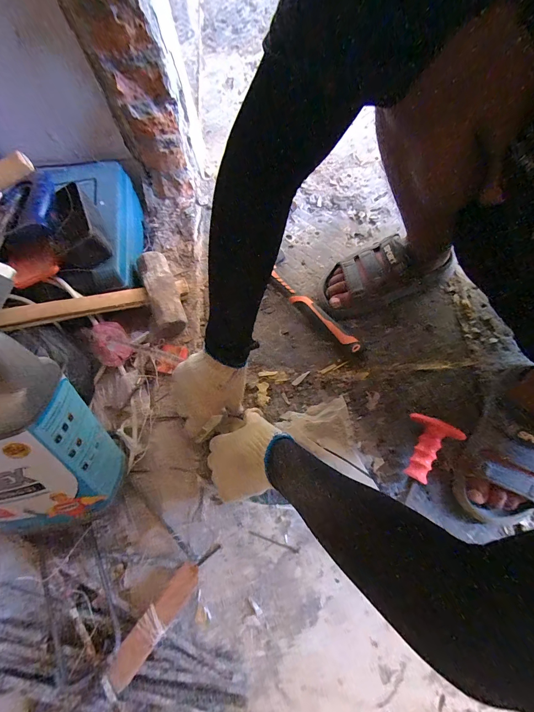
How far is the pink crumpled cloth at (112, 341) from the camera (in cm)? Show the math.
Edge pixels: (112, 321), (112, 367)
Physical size ≈ 8.7 cm
Size in the image = 367 - 321 = 46 px
Focal length ≈ 310 px
Depth = focal length * physical size / size in the image = 310 * 8.7 / 46 = 58.6 cm
